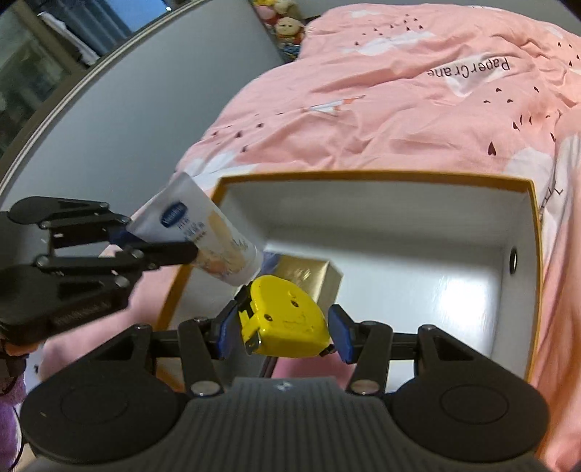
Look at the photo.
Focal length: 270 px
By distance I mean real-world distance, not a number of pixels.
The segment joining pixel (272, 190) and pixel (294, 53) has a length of 181 centimetres.
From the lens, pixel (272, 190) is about 28 centimetres away.
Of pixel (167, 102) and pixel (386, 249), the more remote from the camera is pixel (167, 102).
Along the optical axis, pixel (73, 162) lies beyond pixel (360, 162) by 54 centimetres.
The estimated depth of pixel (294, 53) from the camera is 156 centimetres.
